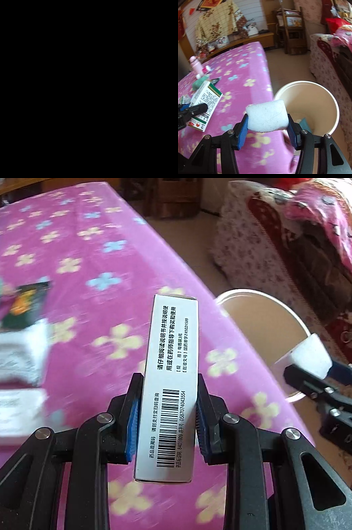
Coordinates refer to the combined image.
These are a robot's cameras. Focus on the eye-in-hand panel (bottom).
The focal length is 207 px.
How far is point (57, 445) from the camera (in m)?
0.064
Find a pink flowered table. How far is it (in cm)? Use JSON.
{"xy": [89, 246], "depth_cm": 31.5}
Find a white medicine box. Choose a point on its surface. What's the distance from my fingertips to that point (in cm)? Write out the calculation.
Where the fingertips would meet: pixel (166, 384), depth ≈ 13.1 cm
White medicine box: pixel (170, 380), depth ≈ 10.0 cm
Ahead = object depth − fingertip depth = 10.0 − 13.1 = -3.1 cm
Right of the fingertips ≈ 0.2 cm
Down from the fingertips ≈ -1.0 cm
Distance = √(ahead² + right² + down²) = √((-3.1)² + 0.2² + (-1.0)²) = 3.3 cm
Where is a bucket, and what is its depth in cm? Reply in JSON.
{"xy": [257, 300], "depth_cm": 44.8}
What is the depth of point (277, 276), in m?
0.674
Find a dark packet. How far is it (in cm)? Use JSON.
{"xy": [26, 306], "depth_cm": 18.8}
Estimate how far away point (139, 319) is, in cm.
24.2
